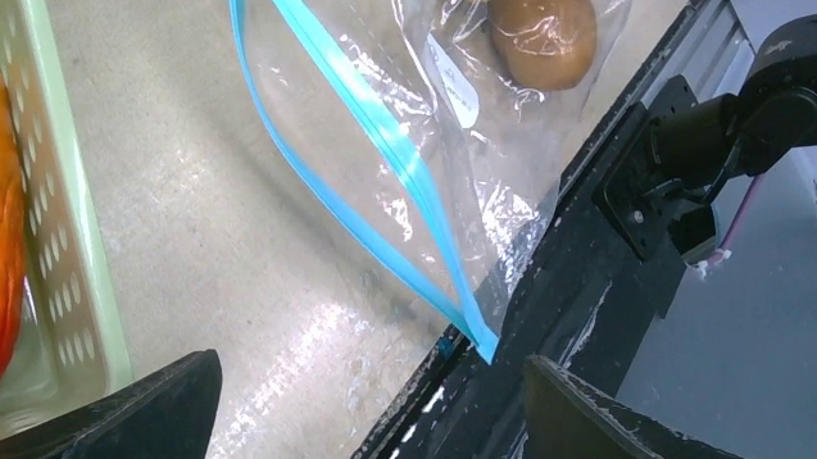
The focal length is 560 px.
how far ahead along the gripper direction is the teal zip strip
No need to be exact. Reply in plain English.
Along where the gripper points, the separation between its tips and the teal zip strip is 11 cm.
